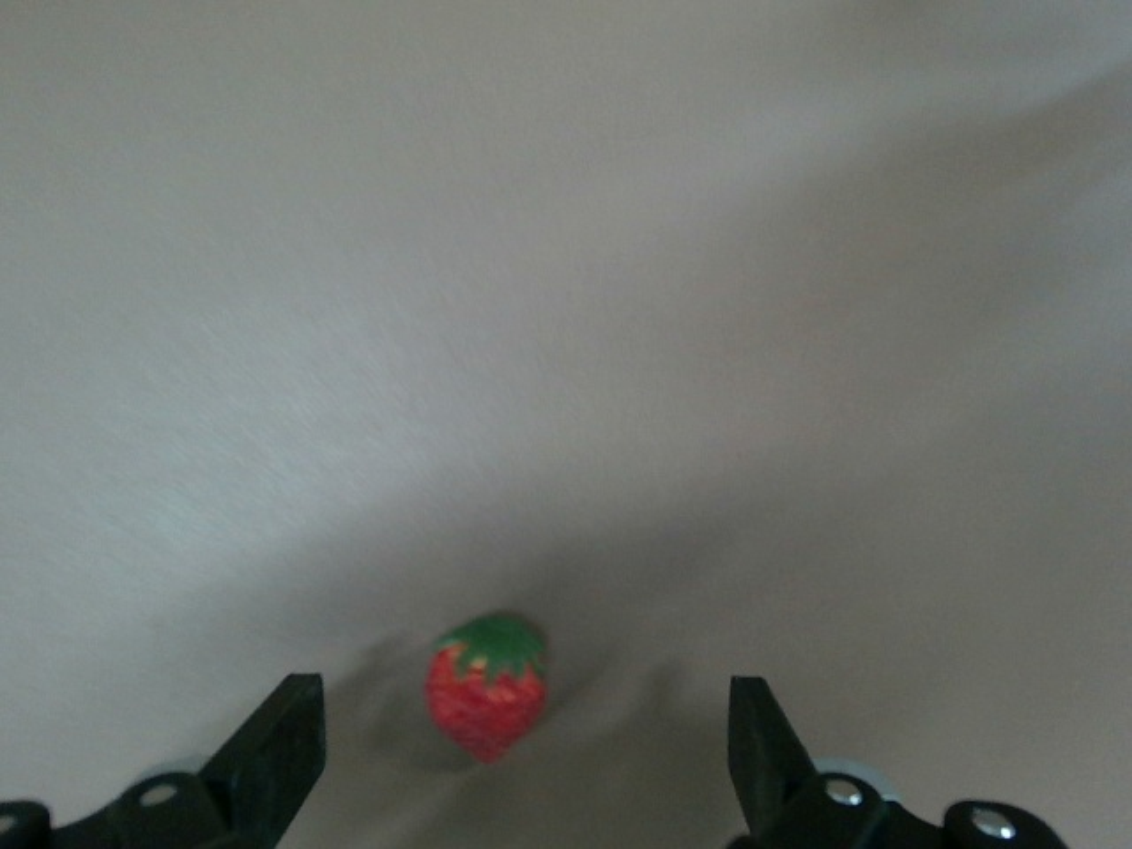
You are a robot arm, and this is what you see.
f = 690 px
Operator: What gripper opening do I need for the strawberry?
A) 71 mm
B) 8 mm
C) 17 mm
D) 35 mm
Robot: D)
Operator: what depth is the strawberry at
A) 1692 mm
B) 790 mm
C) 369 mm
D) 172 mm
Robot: D)
